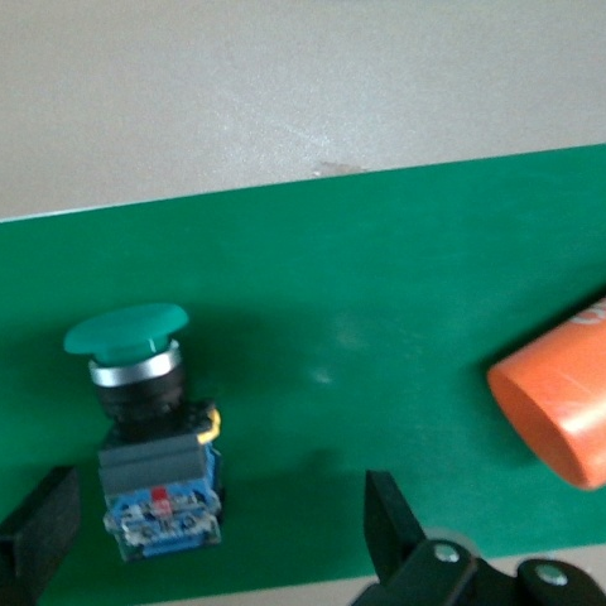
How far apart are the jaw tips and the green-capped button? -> 60 millimetres
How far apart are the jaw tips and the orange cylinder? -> 115 millimetres
